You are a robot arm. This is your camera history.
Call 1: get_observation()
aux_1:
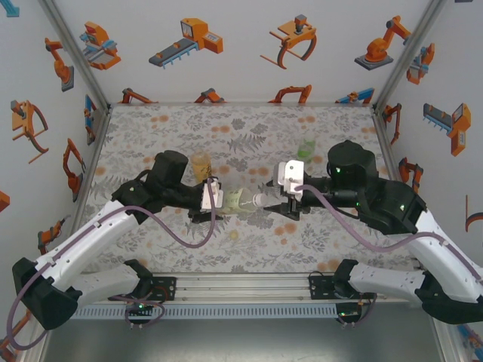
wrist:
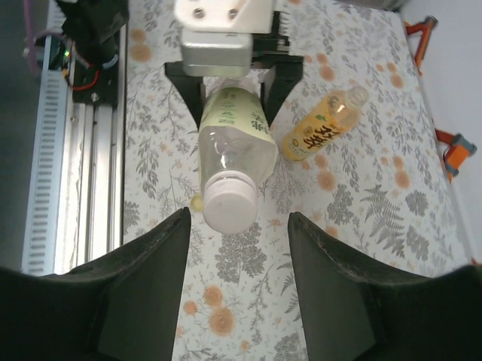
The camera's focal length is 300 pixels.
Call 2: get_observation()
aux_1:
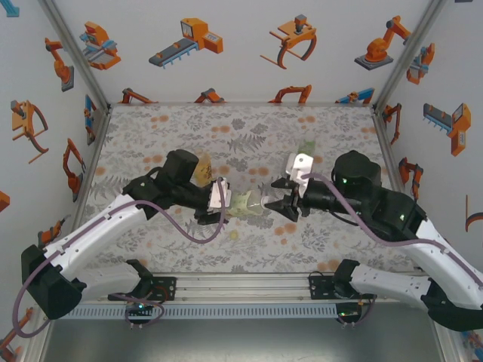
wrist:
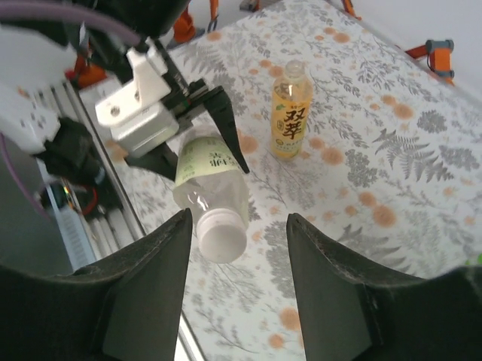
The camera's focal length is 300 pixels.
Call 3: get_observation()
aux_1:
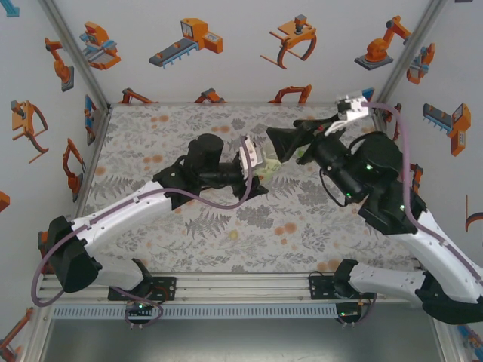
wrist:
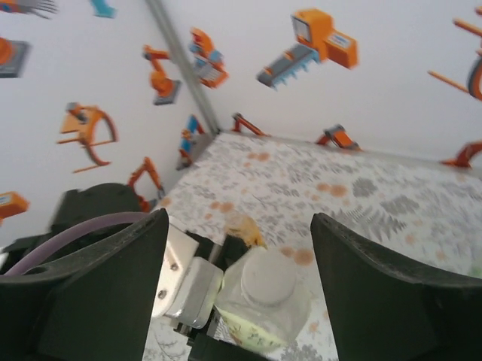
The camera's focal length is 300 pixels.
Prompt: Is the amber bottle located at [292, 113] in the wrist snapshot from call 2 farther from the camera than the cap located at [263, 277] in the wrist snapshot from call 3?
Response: Yes.

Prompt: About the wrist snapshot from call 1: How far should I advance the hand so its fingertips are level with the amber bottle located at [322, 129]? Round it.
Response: 27 cm.

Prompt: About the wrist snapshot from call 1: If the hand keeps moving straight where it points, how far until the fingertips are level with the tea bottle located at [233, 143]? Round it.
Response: 5 cm.

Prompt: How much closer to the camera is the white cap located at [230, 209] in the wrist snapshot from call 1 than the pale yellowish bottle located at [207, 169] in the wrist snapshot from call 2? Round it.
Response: 6 cm.

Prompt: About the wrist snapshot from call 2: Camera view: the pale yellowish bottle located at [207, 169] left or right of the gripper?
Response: Left.

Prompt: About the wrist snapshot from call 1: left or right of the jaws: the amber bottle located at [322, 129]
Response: Right.

